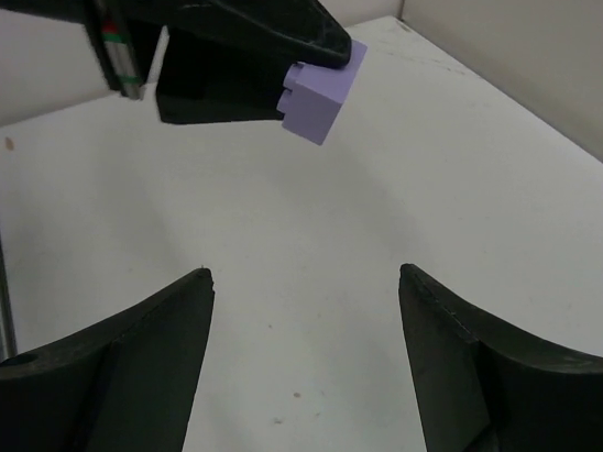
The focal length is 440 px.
- Now find how far the point at x=337, y=175 is from the point at x=516, y=116.
A: 0.15 m
B: 0.29 m
C: 0.08 m
- B: 0.29 m
- Looking at this photo, what's the depth of the point at x=15, y=136?
A: 0.61 m
B: 1.07 m
- A: 0.61 m
- What's the distance from my viewpoint to the point at x=262, y=8?
A: 0.11 m
B: 0.22 m
C: 0.15 m
D: 0.08 m
- C: 0.15 m
